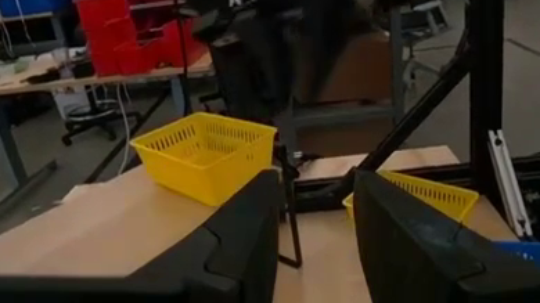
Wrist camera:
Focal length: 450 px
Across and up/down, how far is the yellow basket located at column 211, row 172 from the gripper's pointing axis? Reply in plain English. It's 86 mm left and 160 mm down.
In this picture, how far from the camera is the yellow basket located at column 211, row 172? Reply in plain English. About 468 mm.
